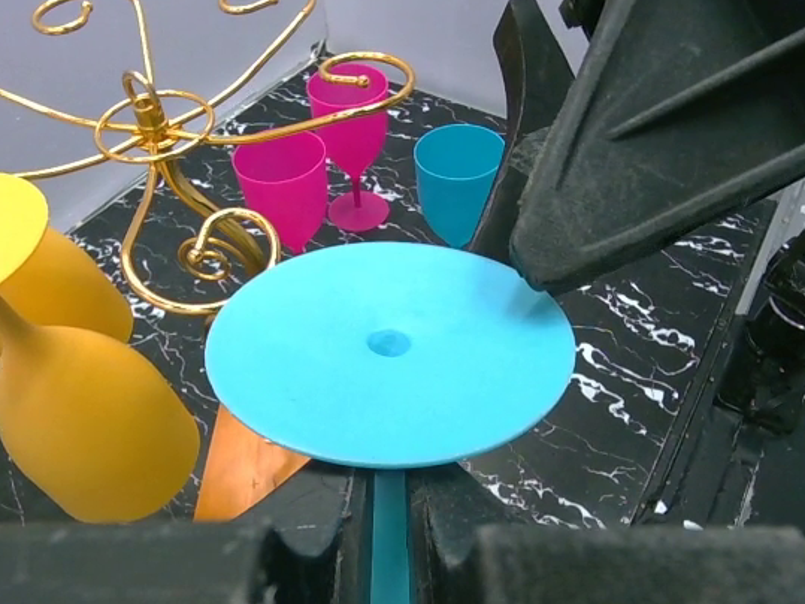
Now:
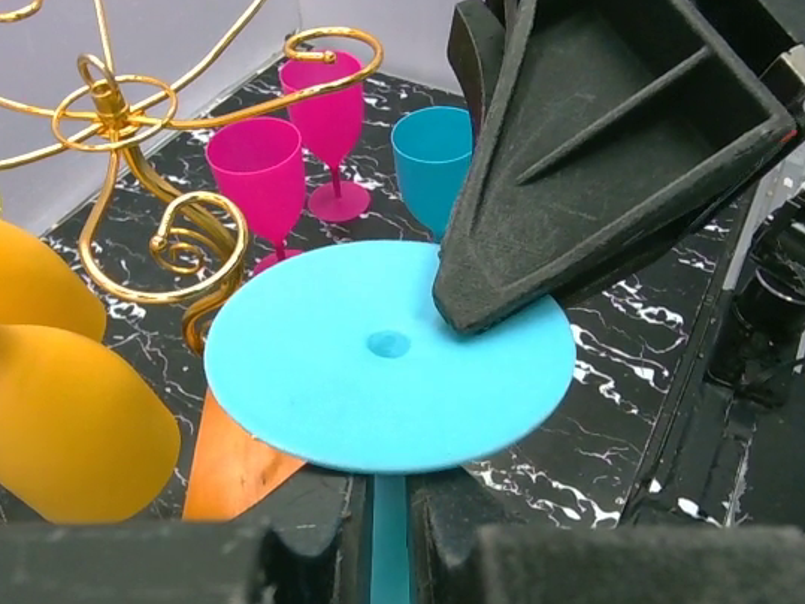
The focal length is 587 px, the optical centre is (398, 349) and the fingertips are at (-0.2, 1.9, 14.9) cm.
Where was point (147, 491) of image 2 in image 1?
[164, 490]
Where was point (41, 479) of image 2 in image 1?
[65, 476]
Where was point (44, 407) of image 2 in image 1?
[73, 406]
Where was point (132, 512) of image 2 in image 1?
[149, 511]
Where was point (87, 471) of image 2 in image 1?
[110, 470]
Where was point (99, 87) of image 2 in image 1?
[141, 101]
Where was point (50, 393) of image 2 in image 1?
[78, 393]
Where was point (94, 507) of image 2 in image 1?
[114, 506]
